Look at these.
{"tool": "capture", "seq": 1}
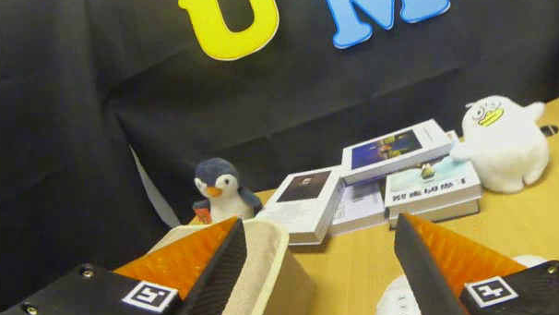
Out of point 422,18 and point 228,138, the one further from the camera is point 228,138.
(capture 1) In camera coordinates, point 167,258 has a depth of 112 mm.
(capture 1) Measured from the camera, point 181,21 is 902 mm away.
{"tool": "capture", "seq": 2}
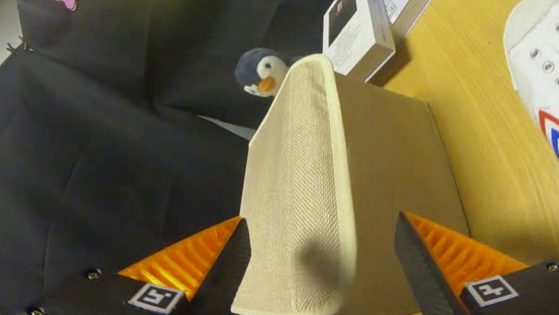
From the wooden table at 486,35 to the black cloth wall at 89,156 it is 1113 mm.
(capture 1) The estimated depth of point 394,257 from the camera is 462 mm.
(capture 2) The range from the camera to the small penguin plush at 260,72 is 558 mm.
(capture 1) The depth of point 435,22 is 676 mm.
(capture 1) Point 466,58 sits 688 mm from the camera.
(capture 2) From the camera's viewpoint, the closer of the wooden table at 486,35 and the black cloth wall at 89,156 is the wooden table.
